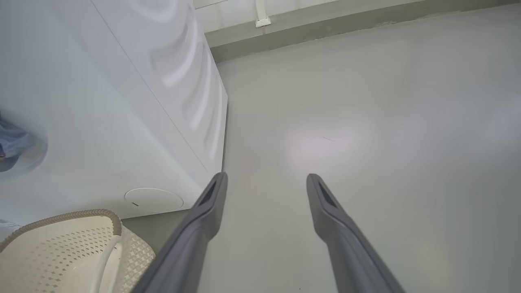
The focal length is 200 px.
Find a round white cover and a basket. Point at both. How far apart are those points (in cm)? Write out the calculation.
Round white cover: pixel (154, 200), depth ≈ 36.6 cm
Basket: pixel (61, 252), depth ≈ 37.5 cm
Difference in the image plane ≈ 23.3 cm
Depth difference = 37.5 − 36.6 = 0.9 cm
Distance = √(difference in the image plane² + depth difference²) = √(23.3² + 0.9²) = 23.3 cm
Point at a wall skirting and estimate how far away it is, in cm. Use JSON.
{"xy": [325, 24], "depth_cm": 74.3}
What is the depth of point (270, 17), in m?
0.84
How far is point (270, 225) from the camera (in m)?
0.37
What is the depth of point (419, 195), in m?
0.34
